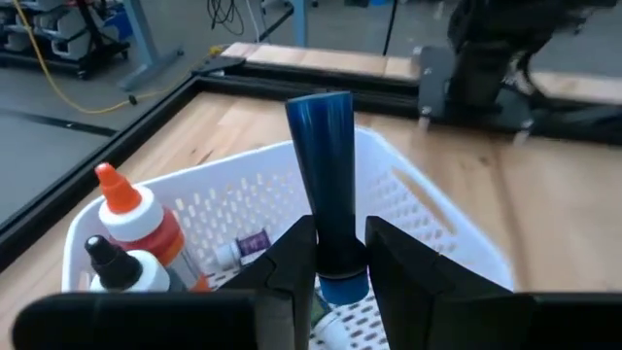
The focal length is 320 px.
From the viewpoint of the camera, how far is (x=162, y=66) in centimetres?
244.6

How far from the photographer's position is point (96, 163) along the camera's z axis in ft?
1.023

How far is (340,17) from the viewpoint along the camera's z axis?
3.152 metres

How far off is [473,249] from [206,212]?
166mm

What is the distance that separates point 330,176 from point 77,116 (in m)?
2.419

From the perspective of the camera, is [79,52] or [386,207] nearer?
[386,207]

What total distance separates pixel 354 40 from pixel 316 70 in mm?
2496

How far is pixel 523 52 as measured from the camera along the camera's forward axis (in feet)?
1.068

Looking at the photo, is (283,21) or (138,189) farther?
(283,21)

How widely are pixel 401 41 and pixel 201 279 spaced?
117.71 inches

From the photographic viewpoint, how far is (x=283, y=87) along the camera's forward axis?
0.426 metres

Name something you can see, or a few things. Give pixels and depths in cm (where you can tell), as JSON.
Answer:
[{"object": "blue bottle", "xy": [326, 175], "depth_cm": 9.0}, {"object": "white mesh basket", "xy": [427, 210]}, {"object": "orange-capped bottle", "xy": [136, 219], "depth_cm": 15.2}, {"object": "black-capped bottle", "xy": [122, 272], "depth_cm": 11.7}, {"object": "small vial", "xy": [241, 250], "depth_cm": 23.3}]

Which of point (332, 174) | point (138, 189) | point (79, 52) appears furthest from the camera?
point (79, 52)

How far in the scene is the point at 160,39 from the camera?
2865mm

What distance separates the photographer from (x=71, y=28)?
7.020ft

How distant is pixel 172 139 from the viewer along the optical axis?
0.364 metres

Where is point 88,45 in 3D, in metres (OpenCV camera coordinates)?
(-1.636, -0.965, 2.267)

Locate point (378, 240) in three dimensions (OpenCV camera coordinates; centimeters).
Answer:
(1.8, 1.8, 8.9)
